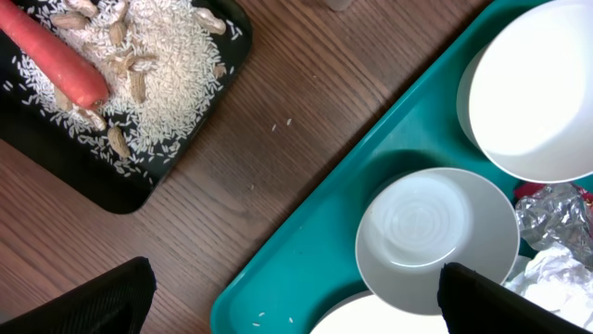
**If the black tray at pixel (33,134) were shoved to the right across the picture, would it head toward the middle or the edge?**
the middle

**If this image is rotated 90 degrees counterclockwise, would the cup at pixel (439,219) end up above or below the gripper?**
above

